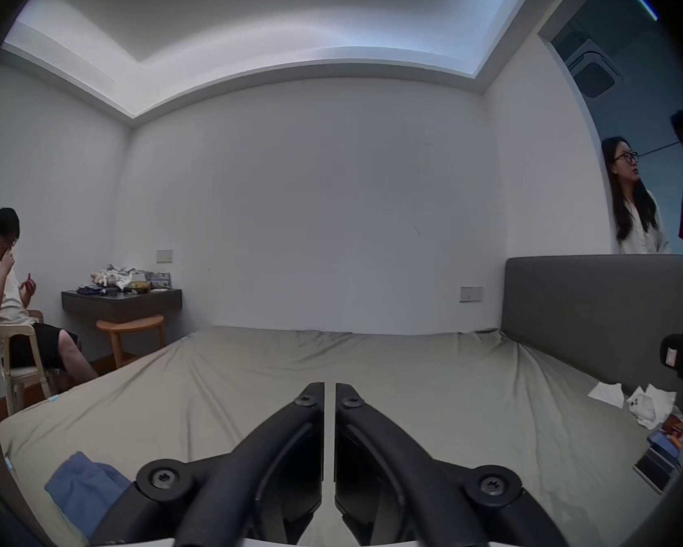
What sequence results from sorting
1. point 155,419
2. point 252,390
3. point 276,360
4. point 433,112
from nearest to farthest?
point 155,419
point 252,390
point 276,360
point 433,112

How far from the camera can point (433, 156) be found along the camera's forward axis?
1.363 m

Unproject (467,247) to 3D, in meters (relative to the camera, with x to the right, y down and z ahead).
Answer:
(0.817, -0.172, 1.366)

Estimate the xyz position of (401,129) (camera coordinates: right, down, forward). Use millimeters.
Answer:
(411, -981, 1367)

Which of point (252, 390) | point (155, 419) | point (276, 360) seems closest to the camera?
point (155, 419)

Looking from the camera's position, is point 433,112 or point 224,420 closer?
point 224,420

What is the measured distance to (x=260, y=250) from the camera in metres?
1.414

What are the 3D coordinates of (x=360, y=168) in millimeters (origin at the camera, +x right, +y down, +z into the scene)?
(121, -670, 1384)

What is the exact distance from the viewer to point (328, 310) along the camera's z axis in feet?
4.612

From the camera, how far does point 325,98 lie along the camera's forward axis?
1.383 m

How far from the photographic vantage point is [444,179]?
136.4 cm

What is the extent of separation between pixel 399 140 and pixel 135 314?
1.976 metres

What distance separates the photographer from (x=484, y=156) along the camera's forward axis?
4.413 feet

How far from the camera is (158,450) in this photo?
313 mm

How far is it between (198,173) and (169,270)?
760mm

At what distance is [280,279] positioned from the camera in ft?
4.637

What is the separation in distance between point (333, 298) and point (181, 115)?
2.066m

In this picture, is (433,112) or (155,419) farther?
(433,112)

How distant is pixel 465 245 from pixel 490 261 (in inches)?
8.55

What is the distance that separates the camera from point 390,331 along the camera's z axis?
1393mm

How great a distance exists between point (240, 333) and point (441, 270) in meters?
1.292

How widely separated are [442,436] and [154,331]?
4.992ft

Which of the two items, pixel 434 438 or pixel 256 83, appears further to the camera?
pixel 256 83
